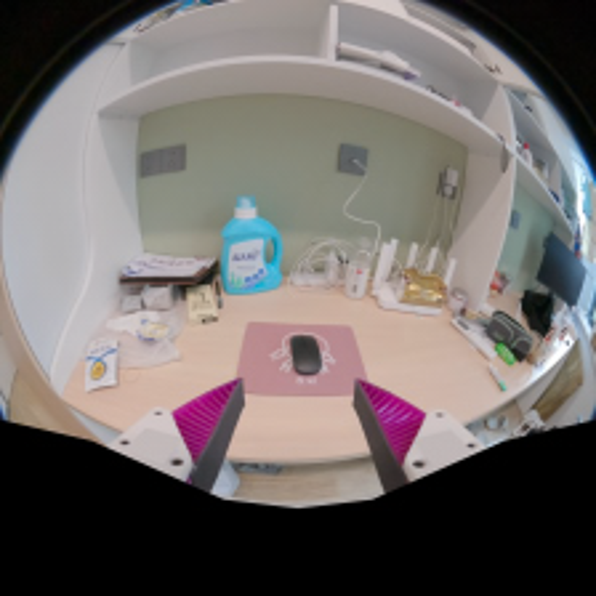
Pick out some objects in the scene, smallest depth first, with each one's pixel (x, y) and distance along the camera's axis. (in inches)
1. clear plastic bag: [134, 352]; 16.2 in
2. black computer mouse: [307, 357]; 18.2 in
3. pink mouse pad: [264, 360]; 18.4 in
4. beige small box: [200, 301]; 22.4 in
5. blue detergent bottle: [243, 267]; 24.8 in
6. white bottle: [357, 272]; 25.4 in
7. white bottle: [331, 264]; 28.0 in

